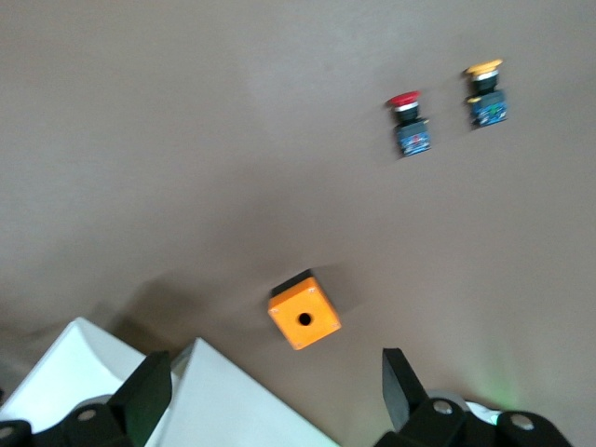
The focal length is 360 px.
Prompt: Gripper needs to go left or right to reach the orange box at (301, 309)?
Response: Pretty sure it's right.

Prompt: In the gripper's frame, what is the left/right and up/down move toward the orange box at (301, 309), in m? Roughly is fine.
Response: The sideways and vertical offset from the gripper's axis to the orange box at (301, 309) is 0.02 m to the right and 0.10 m down.

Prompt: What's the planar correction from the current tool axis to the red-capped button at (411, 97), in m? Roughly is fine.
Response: You'd move 0.15 m to the right and 0.19 m up.

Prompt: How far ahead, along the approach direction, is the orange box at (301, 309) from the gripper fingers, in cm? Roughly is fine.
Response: Roughly 33 cm.

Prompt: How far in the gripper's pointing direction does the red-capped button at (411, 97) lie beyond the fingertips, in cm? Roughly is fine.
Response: About 31 cm, forward only.

